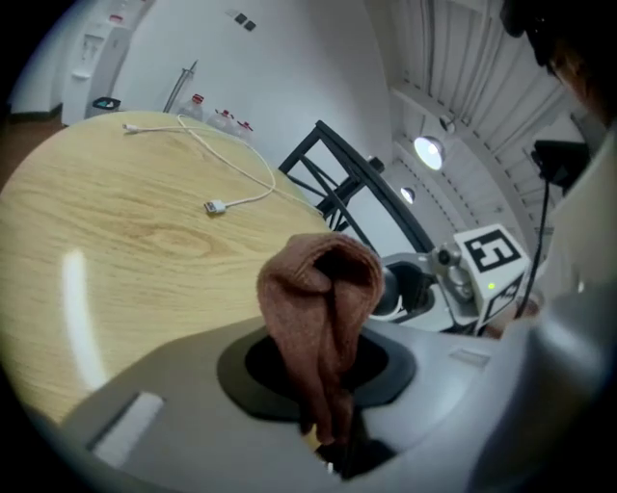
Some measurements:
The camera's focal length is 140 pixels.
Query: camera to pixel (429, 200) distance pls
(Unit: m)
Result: 3.13 metres
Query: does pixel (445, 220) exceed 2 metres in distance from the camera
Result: Yes
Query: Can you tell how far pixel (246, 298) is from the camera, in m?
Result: 0.13 metres
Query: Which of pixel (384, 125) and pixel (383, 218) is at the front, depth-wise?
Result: Pixel (384, 125)
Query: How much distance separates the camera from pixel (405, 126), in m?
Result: 2.31 metres
